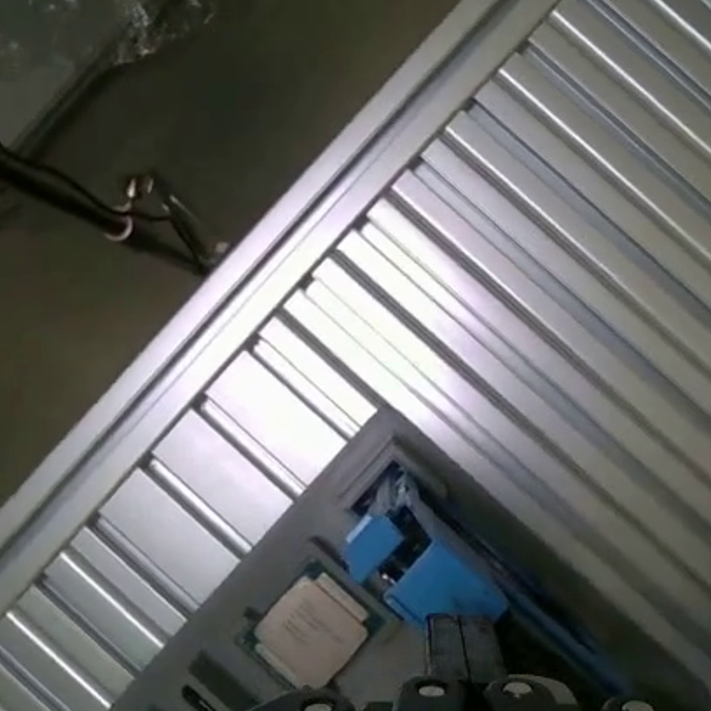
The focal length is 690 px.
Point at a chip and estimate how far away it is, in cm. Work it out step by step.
Location: (304, 628)
Endpoints: (277, 669), (348, 594)
Size in the image = √((348 - 277)² + (669 - 594)²) = 103 px
Actual size ≈ 4.7 cm
Depth = focal length × actual size / size in the image = 690 × 4.7 / 103 = 31.5 cm
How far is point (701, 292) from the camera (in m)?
0.336
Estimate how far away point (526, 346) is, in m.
0.337
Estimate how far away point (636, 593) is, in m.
0.332
